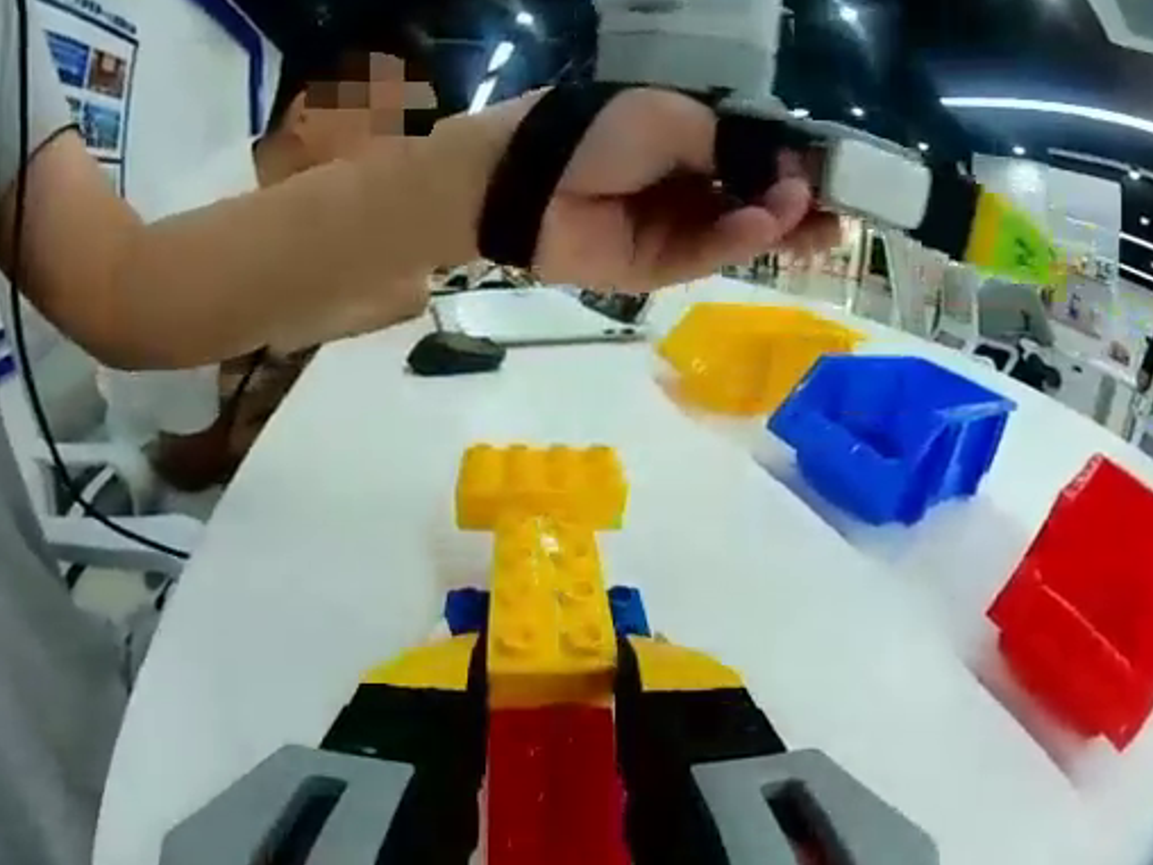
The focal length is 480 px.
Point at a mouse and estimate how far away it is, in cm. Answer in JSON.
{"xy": [445, 353], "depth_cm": 45.8}
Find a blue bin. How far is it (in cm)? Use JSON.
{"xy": [890, 434], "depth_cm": 32.8}
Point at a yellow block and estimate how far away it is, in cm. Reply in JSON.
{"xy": [552, 636], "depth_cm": 10.5}
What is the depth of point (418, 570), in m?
0.210
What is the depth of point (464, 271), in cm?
112.1
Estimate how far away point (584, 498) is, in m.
0.165
